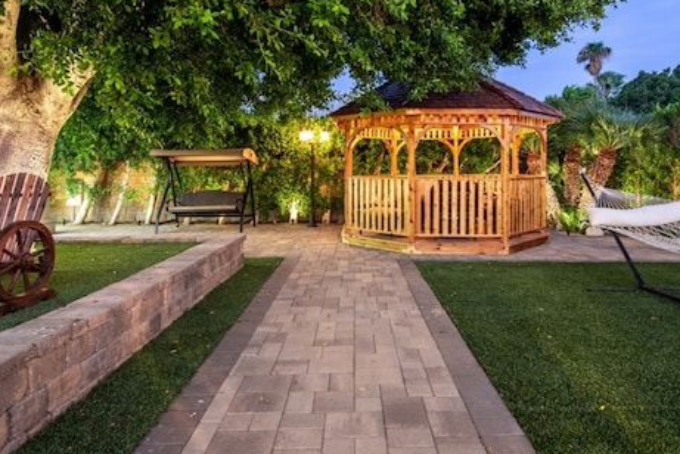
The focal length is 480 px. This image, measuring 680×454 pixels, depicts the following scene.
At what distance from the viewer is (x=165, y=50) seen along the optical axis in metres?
5.27

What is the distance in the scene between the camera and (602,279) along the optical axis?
606cm

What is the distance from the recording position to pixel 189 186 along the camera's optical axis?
1294cm

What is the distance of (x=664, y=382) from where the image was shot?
296 cm

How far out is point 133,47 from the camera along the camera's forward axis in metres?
5.16

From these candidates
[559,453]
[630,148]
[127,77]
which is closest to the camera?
[559,453]

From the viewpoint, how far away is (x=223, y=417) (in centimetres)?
271

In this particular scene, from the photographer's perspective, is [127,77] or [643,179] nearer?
[127,77]

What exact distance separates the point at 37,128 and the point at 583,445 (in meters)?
6.27

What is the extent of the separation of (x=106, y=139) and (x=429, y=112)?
8370 millimetres

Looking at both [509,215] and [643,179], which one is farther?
[643,179]

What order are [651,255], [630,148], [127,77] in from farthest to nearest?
[630,148]
[651,255]
[127,77]

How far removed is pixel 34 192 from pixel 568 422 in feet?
14.3

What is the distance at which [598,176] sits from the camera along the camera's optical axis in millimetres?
10804

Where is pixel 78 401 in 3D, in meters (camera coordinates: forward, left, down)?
(2.90, 1.49, 1.00)

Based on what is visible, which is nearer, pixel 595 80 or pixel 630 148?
pixel 630 148

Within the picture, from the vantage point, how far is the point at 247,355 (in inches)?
145

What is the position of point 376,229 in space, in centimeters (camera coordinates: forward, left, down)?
(912, -72, 3)

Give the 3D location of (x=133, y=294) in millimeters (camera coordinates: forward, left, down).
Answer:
(3663, 1516, 490)

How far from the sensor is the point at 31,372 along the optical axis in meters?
2.51

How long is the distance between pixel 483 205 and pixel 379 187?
1.94 meters

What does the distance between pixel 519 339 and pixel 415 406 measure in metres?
1.45

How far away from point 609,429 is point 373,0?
5.26m
